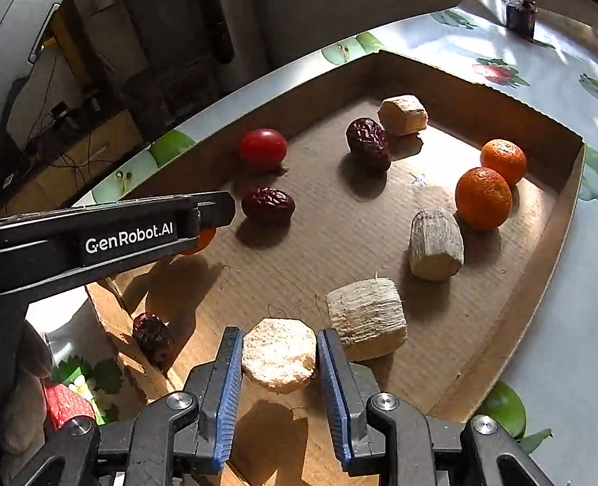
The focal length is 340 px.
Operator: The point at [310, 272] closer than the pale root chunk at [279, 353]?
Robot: No
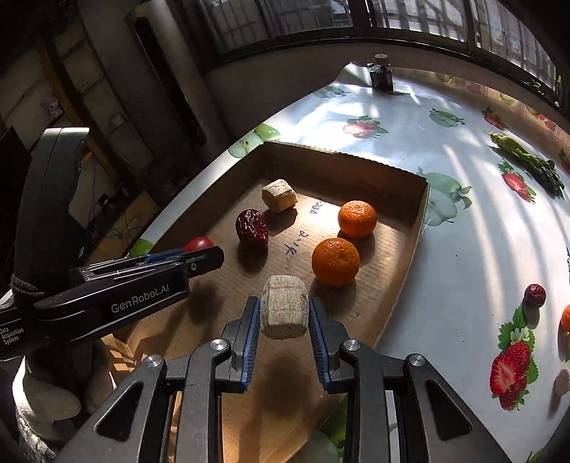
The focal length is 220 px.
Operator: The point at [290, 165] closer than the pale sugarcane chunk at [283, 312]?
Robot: No
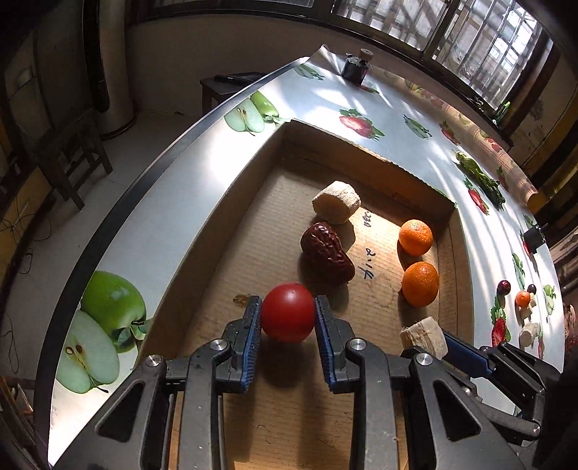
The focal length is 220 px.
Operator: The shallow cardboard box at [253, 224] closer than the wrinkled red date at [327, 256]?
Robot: No
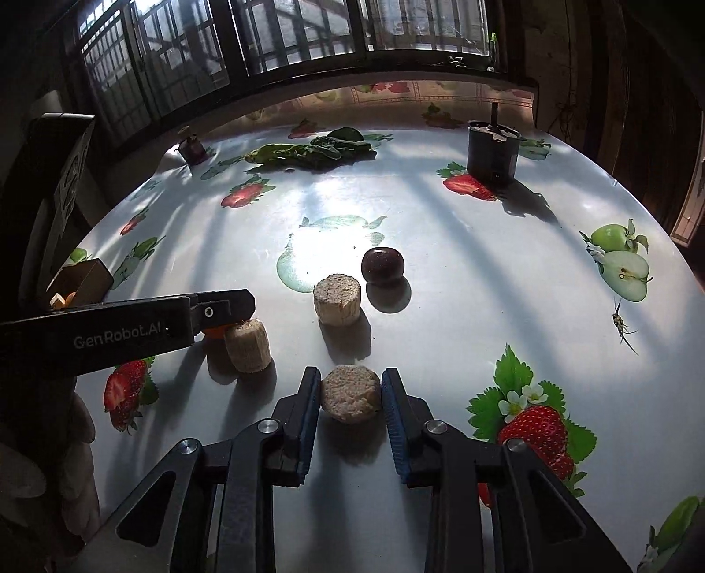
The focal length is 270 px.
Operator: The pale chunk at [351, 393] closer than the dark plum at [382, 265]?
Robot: Yes
